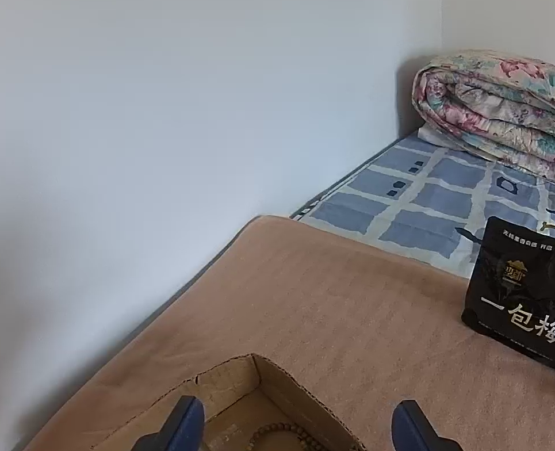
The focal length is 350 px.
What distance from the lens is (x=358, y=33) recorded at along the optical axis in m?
0.687

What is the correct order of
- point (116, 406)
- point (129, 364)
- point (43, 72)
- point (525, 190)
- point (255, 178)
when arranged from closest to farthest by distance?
1. point (43, 72)
2. point (116, 406)
3. point (129, 364)
4. point (255, 178)
5. point (525, 190)

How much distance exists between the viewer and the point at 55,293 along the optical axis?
327 mm

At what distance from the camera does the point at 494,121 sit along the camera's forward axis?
0.801 m

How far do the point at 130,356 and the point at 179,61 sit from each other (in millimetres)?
359

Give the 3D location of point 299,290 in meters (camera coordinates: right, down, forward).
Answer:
(0.029, 0.083, 0.447)

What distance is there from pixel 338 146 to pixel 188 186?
39.2cm

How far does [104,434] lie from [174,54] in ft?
1.417

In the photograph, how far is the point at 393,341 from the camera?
1.194 feet

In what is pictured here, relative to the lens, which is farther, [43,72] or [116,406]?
[116,406]

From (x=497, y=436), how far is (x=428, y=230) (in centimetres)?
37.4

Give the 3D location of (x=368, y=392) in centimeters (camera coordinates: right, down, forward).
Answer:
(9.1, 16.3, 31.4)

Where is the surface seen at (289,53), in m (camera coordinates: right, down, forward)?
(0.015, -0.290, 0.539)

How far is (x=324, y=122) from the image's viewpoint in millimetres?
672

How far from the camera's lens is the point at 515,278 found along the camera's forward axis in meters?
0.311

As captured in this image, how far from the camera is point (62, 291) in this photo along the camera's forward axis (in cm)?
33.3

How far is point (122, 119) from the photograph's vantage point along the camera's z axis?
0.353 metres

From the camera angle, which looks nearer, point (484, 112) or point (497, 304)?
point (497, 304)

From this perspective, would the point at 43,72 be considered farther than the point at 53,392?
No

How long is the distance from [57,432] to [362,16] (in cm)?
90.3

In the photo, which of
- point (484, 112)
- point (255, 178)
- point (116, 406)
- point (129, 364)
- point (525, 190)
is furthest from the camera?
point (484, 112)

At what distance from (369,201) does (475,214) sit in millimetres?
210

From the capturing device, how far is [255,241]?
530 millimetres
